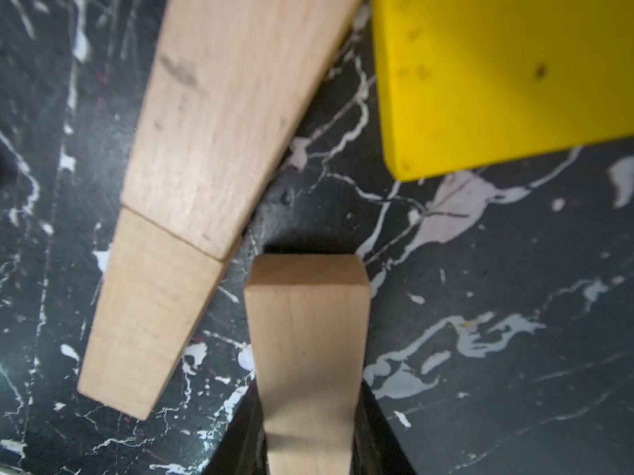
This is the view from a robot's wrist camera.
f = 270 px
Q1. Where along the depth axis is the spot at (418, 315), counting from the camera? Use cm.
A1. 7.8

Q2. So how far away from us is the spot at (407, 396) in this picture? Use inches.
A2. 3.7

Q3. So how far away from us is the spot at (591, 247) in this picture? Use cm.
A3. 6.6

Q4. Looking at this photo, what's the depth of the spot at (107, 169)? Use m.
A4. 0.067

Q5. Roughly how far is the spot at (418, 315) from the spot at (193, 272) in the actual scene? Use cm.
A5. 6.3

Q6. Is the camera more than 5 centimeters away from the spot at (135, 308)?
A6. Yes.

